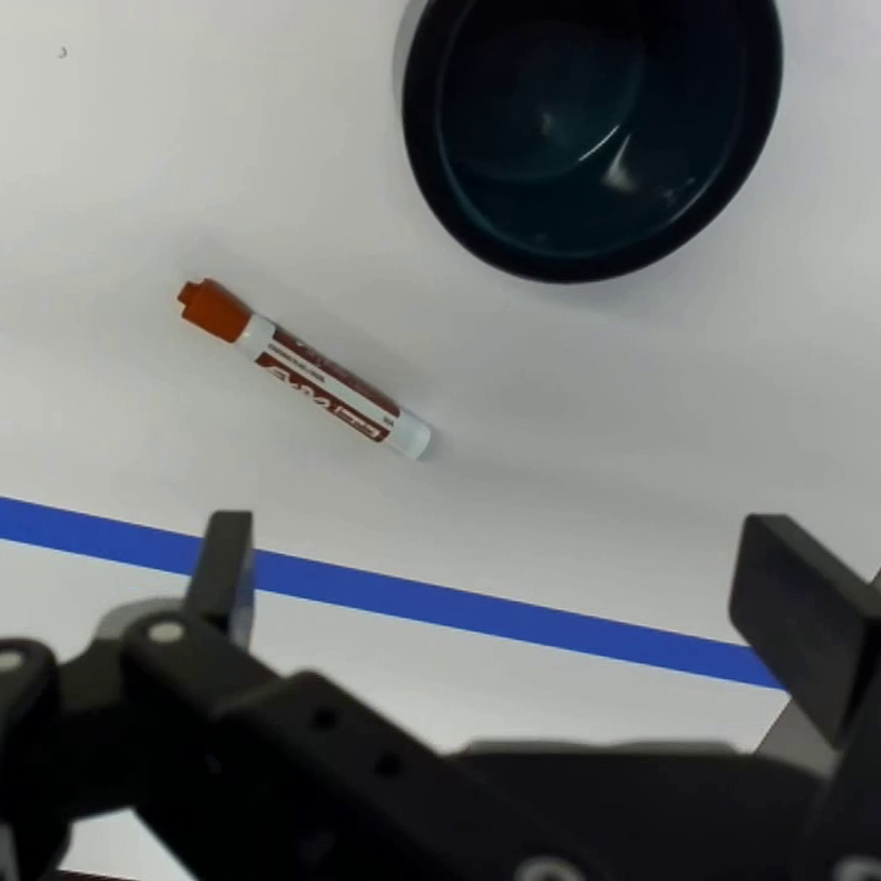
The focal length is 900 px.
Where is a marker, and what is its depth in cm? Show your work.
Pixel: (345, 395)
Edges: (182, 288), (425, 448)
Size in pixels = √((425 - 182)² + (448 - 288)²) = 291 px
Actual size ≈ 12.1 cm
Distance = focal length × actual size / size in pixels = 900 × 12.1 / 291 = 37.4 cm
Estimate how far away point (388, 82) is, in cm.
32.1
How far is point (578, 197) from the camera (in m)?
0.296
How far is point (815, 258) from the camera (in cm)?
35.5
